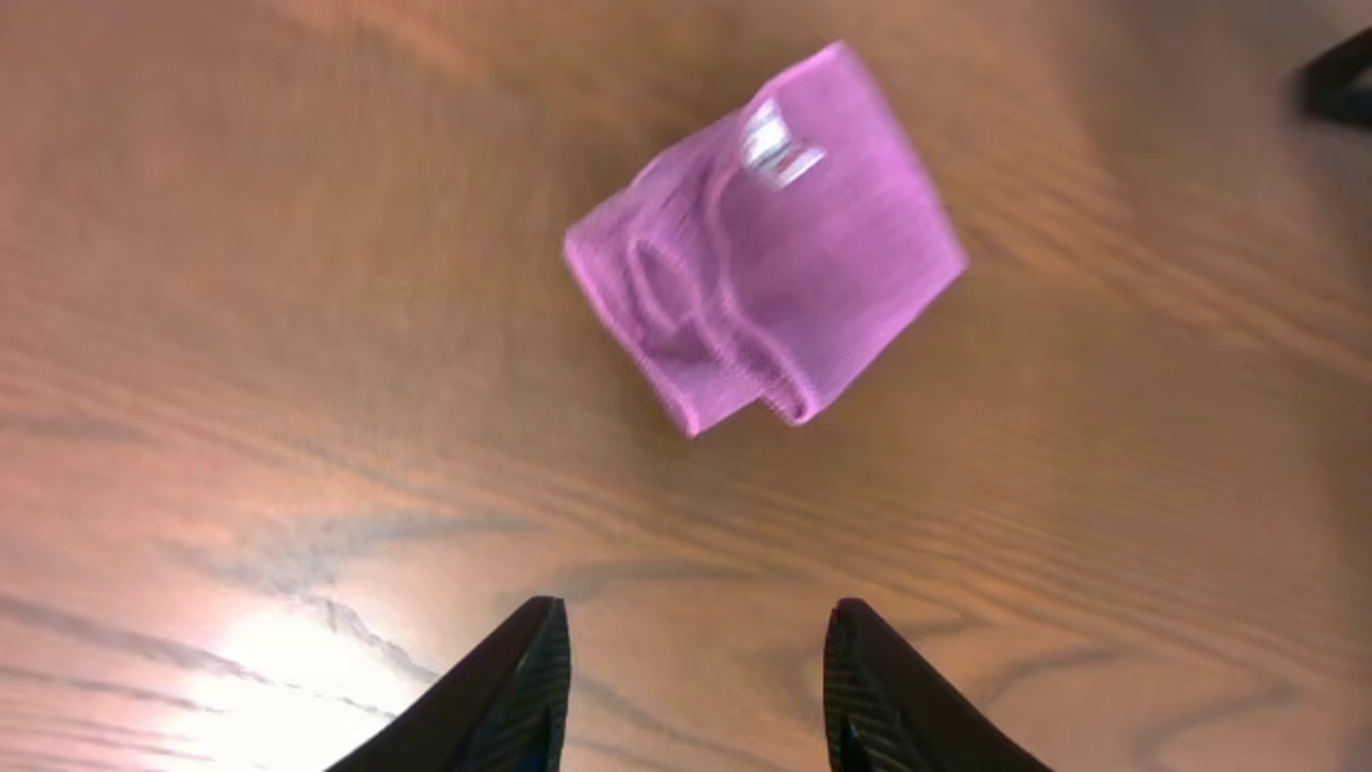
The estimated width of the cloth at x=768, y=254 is 155 millimeters.
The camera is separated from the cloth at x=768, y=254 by 288 millimeters.
